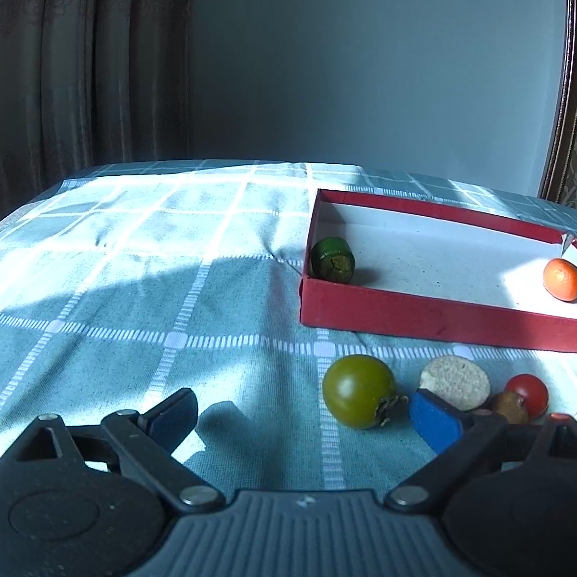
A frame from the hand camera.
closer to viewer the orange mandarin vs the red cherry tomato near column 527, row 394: The red cherry tomato
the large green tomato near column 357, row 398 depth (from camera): 15 centimeters
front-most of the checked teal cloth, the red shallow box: The red shallow box
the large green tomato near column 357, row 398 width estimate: 3 centimeters
